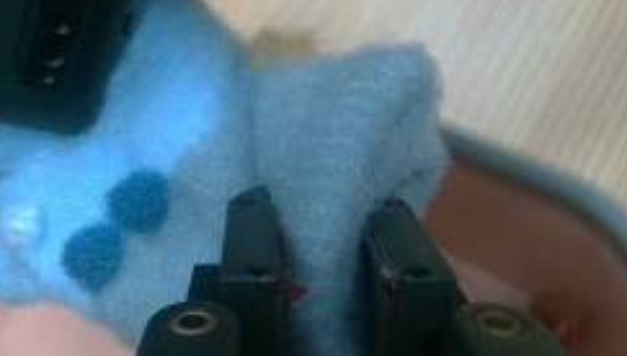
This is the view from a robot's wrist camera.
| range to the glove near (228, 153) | 100 mm |
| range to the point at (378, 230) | 89 mm |
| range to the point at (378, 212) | 95 mm |
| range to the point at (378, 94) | 98 mm |
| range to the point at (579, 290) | 165 mm |
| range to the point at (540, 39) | 241 mm |
